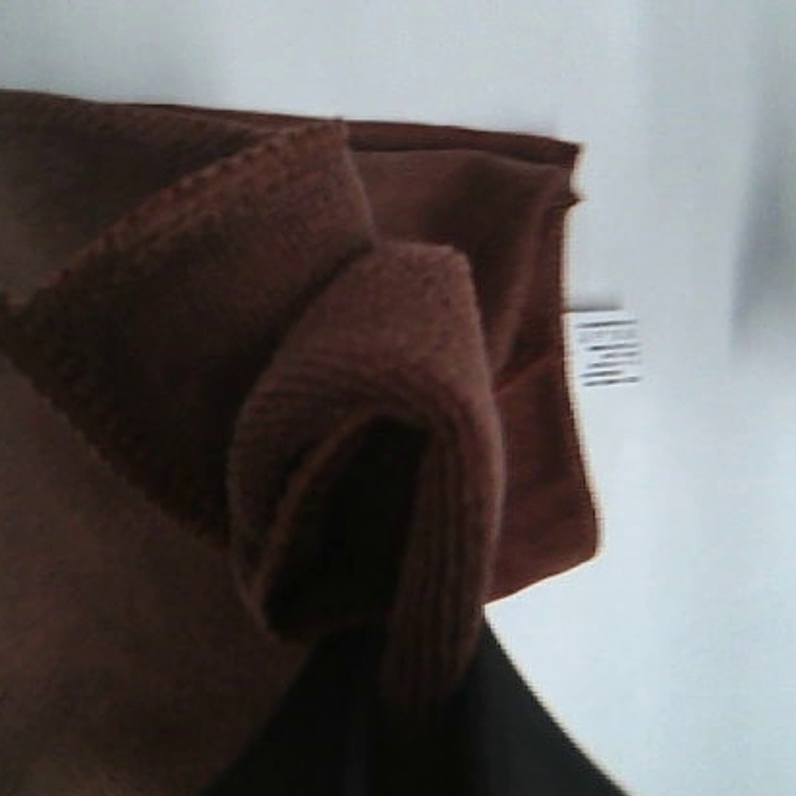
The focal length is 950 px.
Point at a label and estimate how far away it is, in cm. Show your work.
Pixel: (605, 348)
Opposite edges: (599, 306), (610, 384)
Size in pixels = √((610 - 599)² + (384 - 306)²) = 79 px
True size ≈ 2.6 cm
Distance from the camera = focal length · true size / size in pixels = 950 · 2.6 / 79 = 31.3 cm
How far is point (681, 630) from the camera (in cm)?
34.6
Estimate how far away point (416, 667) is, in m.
0.10
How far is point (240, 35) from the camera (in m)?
0.23
